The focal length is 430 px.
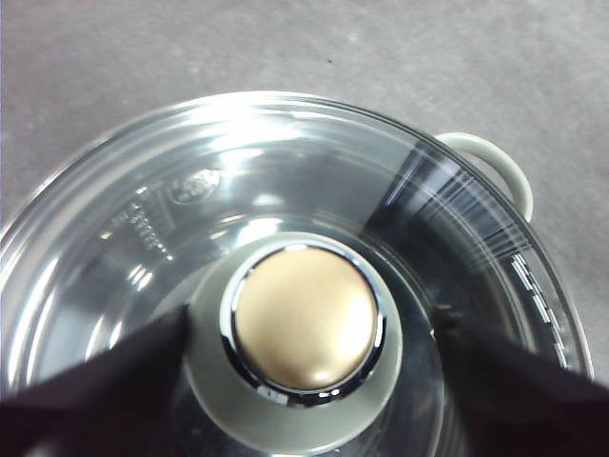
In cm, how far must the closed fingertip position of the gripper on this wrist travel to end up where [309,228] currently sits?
11.5

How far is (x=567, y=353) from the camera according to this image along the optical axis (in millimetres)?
183

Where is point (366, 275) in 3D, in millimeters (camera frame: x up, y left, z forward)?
(-14, -16, 125)

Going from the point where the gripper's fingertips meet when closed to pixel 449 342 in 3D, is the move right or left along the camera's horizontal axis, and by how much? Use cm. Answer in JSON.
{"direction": "right", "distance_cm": 3.6}

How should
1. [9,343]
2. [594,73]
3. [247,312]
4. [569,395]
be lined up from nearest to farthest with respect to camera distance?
[569,395] → [247,312] → [9,343] → [594,73]

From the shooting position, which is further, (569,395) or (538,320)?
(538,320)

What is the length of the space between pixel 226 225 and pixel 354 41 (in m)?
0.270

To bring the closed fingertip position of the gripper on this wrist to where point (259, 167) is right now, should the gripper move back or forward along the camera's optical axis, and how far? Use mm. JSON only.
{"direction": "forward", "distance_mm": 88}

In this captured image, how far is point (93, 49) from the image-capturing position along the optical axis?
14.58 inches

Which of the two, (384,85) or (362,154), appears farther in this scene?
(384,85)

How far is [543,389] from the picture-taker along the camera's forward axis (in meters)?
0.082

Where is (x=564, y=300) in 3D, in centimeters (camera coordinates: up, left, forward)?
(-3.1, -11.1, 19.0)

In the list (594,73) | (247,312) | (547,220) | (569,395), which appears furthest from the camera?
(594,73)

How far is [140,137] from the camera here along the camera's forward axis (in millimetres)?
195

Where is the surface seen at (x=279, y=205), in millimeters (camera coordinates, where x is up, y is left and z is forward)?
(13, 18, 237)

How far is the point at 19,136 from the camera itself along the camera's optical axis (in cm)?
33.7

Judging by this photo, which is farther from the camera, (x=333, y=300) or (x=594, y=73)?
(x=594, y=73)

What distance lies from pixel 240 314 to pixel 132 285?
0.401ft

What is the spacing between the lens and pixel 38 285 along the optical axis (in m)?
0.177

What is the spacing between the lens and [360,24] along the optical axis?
0.429m

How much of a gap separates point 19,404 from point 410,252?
7.55 inches

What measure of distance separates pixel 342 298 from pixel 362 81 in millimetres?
323

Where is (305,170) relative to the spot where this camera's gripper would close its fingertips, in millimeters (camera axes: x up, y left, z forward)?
(57, 3, 92)

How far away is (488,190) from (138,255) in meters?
0.173

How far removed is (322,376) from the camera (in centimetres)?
11.5

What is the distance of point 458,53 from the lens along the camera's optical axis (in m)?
0.433

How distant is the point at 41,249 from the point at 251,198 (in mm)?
98
